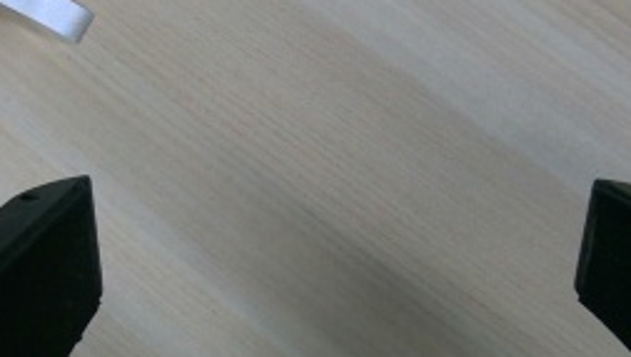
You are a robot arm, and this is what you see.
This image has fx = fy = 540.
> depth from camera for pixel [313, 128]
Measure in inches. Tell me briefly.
The z-distance from the camera to pixel [313, 128] is 5.9 inches.
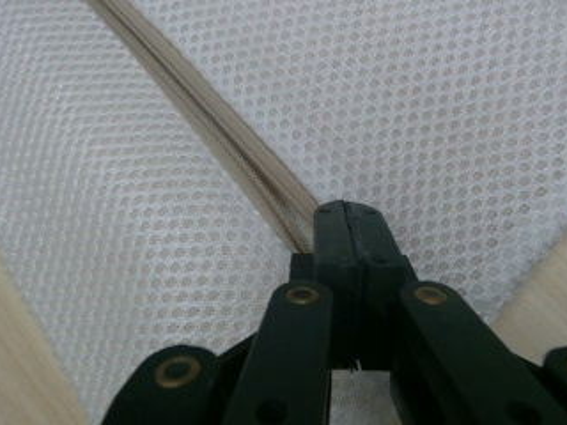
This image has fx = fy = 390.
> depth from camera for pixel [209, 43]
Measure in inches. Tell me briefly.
The z-distance from the camera to pixel [209, 43] is 5.2 inches.
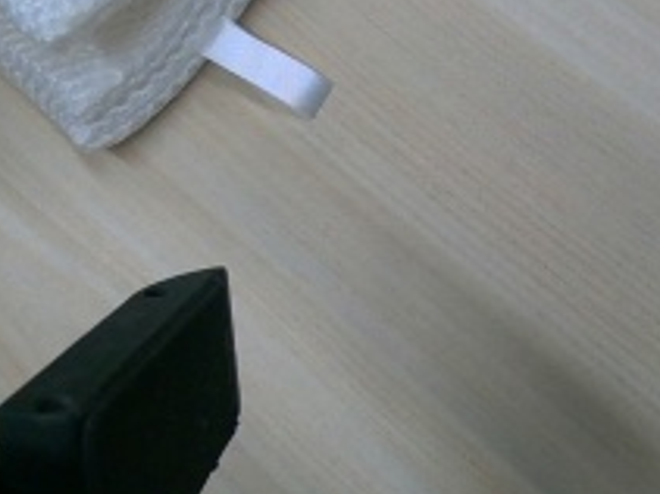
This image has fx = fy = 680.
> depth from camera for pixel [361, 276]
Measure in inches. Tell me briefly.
The z-distance from the camera to pixel [361, 276] is 6.2 inches.
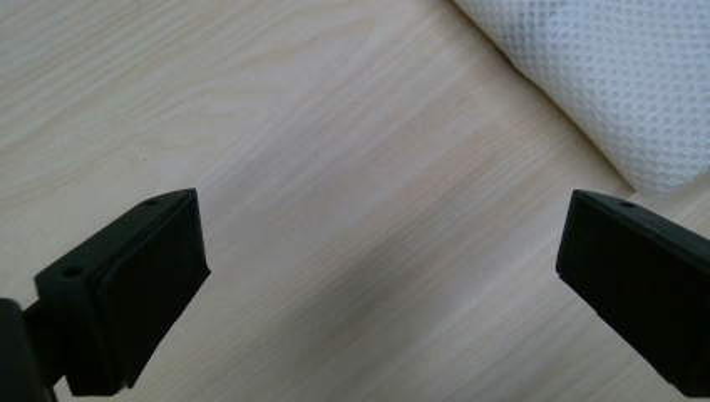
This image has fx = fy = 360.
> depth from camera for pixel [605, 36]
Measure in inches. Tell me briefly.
The z-distance from the camera to pixel [605, 36] is 6.3 inches.
